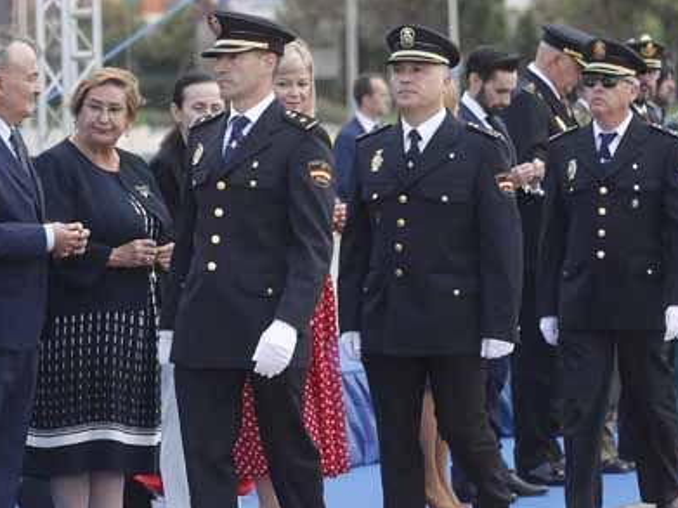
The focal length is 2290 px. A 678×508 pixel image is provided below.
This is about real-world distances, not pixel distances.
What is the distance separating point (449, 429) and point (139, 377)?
3.61ft

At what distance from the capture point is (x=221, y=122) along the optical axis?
24.0 ft

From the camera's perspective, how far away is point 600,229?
363 inches

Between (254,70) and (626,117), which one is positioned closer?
(254,70)

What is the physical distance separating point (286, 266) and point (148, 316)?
1.07 meters

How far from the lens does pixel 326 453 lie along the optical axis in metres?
8.80

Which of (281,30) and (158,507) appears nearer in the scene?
(281,30)

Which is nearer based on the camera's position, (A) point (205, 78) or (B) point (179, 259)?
(B) point (179, 259)

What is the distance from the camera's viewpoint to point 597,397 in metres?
9.12

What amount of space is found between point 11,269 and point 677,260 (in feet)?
9.54

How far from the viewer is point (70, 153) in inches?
313

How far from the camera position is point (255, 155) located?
713 centimetres

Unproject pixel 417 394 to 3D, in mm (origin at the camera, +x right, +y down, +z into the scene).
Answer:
(275, 495, 8078)

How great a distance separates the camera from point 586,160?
366 inches

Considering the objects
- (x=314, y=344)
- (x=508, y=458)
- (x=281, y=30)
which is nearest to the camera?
(x=281, y=30)

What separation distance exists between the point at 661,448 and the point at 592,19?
64494 millimetres

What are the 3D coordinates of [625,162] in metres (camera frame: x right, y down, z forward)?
(1.15, -0.37, 9.21)

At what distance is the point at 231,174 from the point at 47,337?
1164 mm

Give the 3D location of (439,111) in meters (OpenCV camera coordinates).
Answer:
(0.35, -0.50, 8.09)

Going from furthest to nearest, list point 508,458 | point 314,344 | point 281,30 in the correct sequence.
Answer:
1. point 508,458
2. point 314,344
3. point 281,30

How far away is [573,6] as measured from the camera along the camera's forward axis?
72.6 metres

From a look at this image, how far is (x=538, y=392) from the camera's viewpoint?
10654 mm

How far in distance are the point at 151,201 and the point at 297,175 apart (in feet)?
3.76
